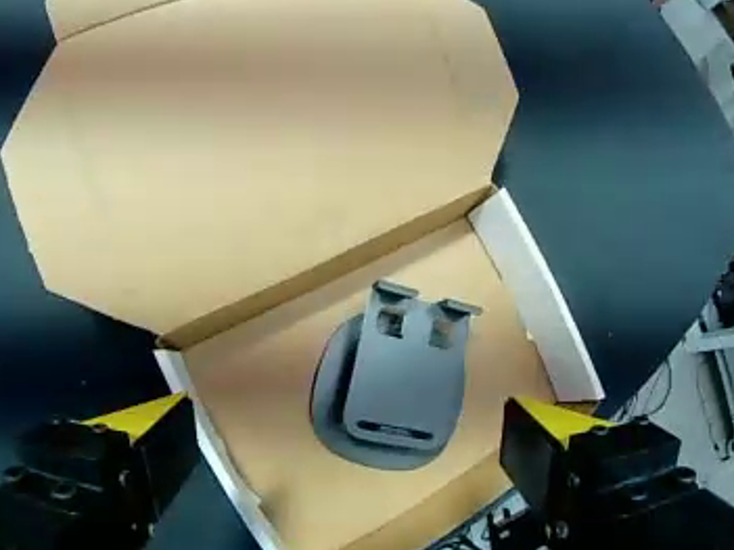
Determine the physical width of the stand. (in centimetres) Digits only.
Answer: 7.6
what's the real distance the stand at pixel (402, 379) to the lid at pixel (251, 109)
(in centimetres) Digits only.
Answer: 14.5
How far away does the lid sit from the point where this was shot (centimetres)? Digits only.
Answer: 18.2
